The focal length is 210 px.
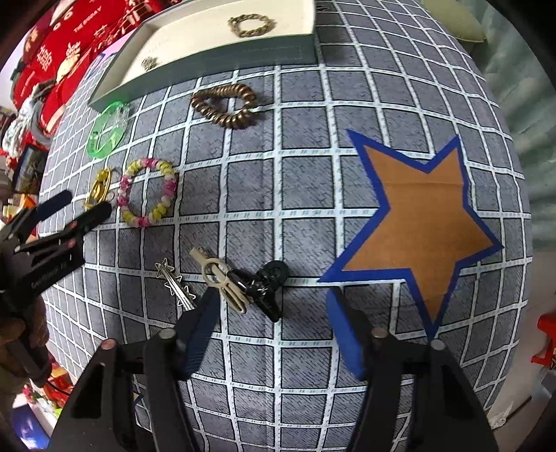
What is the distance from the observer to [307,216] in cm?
13.4

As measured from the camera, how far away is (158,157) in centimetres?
16.1

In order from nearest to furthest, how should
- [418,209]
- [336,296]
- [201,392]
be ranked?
1. [336,296]
2. [418,209]
3. [201,392]

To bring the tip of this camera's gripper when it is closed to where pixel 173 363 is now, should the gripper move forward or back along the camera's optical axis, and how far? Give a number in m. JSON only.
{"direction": "back", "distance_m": 0.067}

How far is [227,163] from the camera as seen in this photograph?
0.15 metres

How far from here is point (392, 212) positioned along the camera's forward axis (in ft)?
0.41

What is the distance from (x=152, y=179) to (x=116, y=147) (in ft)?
0.29

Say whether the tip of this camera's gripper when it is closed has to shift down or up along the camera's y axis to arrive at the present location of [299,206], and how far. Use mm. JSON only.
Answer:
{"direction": "up", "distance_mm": 57}

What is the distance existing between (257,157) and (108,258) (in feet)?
0.57

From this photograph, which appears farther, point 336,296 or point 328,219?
point 328,219

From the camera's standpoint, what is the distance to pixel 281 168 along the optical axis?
13.8 cm

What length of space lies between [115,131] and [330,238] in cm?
24.3

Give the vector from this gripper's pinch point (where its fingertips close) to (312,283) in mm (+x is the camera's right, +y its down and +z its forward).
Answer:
(24, -8, 2)

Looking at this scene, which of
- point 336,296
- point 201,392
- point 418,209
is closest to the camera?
point 336,296

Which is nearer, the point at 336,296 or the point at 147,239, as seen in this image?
the point at 336,296

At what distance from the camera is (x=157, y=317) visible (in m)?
0.15

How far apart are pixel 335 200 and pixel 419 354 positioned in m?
0.10

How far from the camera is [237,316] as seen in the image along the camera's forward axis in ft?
0.46

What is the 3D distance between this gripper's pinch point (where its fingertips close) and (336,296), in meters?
0.04

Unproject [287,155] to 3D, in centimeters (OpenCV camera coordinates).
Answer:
(1.0, -5.6, 13.8)

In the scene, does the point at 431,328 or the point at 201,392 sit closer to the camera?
the point at 431,328

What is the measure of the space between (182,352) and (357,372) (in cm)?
6.5

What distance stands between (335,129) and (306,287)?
0.11 meters

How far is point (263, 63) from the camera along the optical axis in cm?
14.3

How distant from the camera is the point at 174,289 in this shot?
0.15 meters

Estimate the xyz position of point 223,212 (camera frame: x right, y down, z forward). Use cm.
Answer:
(-3.4, -1.7, 14.5)

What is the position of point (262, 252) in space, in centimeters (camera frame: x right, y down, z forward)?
(-0.7, 0.9, 13.9)
